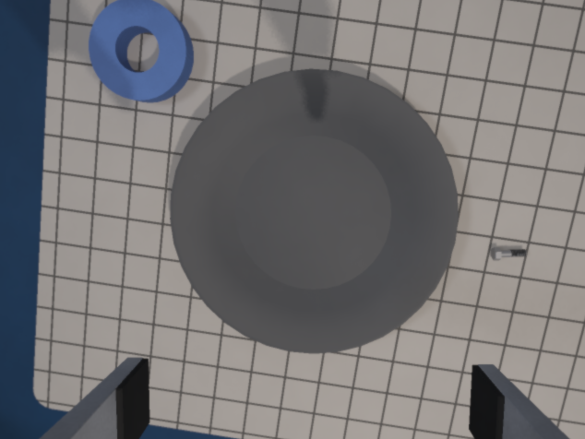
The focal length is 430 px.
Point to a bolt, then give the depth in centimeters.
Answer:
[501, 254], 32.6 centimeters

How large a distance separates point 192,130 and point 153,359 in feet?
0.642

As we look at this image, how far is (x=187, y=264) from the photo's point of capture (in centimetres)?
33.2

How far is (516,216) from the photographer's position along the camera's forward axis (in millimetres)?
330

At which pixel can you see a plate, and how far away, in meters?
(314, 211), 0.336 meters

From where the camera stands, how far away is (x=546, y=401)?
35.4cm

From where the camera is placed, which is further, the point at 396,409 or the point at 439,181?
the point at 396,409

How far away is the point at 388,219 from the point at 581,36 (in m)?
0.191

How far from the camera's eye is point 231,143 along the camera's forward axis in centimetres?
32.3

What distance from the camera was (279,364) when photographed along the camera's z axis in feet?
1.197

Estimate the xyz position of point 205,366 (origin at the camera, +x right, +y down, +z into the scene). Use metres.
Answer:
(-0.074, 0.125, 0.370)

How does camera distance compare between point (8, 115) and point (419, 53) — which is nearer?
point (419, 53)

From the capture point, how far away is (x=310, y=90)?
30.8 cm

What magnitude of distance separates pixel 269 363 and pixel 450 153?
0.738 ft

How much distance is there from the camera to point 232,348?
1.199 ft

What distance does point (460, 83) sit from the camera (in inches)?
12.45

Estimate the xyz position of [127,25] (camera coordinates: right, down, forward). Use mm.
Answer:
(-117, -138, 308)

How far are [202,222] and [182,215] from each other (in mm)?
16

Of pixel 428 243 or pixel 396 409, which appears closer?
pixel 428 243
